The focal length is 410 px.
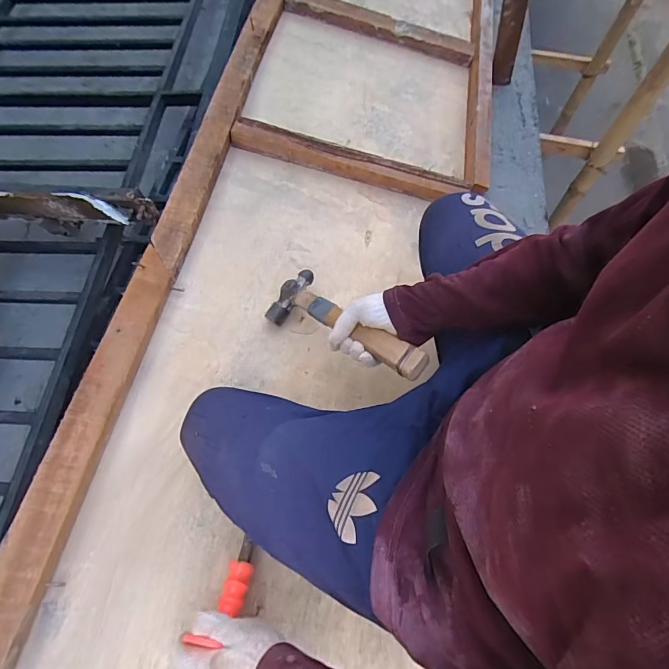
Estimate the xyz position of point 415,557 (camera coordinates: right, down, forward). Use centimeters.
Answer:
(7.2, 19.7, 36.5)

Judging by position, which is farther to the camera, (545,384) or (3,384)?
(3,384)

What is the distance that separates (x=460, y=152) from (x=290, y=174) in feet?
1.34

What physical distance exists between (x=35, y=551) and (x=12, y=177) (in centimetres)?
79.4

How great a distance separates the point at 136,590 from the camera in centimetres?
52.8

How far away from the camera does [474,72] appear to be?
3.304 ft

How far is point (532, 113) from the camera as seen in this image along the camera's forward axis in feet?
3.38

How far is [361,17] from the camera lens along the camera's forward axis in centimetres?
100.6

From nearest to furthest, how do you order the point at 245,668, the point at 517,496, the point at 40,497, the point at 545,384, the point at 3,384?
1. the point at 517,496
2. the point at 545,384
3. the point at 245,668
4. the point at 40,497
5. the point at 3,384

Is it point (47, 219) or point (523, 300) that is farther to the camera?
point (47, 219)

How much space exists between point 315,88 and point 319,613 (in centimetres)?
101.6

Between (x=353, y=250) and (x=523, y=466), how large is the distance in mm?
626

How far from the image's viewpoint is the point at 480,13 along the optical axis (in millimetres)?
1077

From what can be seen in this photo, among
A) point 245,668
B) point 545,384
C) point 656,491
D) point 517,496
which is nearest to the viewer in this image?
point 656,491

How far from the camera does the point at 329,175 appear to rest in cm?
84.4

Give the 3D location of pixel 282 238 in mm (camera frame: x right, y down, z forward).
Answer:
(-98, -183, 772)

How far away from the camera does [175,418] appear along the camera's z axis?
0.61m

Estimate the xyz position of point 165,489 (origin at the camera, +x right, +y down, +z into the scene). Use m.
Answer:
(-0.237, 0.216, 0.579)

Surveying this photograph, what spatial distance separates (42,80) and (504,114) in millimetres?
1187

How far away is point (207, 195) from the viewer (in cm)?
74.7

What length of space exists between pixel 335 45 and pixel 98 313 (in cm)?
84.7

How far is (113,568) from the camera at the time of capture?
53.2 centimetres
